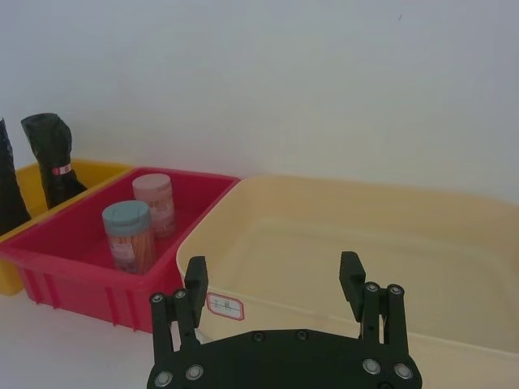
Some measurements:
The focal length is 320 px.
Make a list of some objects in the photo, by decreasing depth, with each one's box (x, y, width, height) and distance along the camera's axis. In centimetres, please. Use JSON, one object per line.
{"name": "yellow plastic bin", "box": [0, 159, 131, 136], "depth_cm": 52.2}
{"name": "beige plastic bin", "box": [177, 176, 342, 212], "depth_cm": 42.5}
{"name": "black plastic bag", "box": [21, 113, 65, 96], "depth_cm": 41.3}
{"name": "red plastic bin", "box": [0, 168, 239, 164], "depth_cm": 28.9}

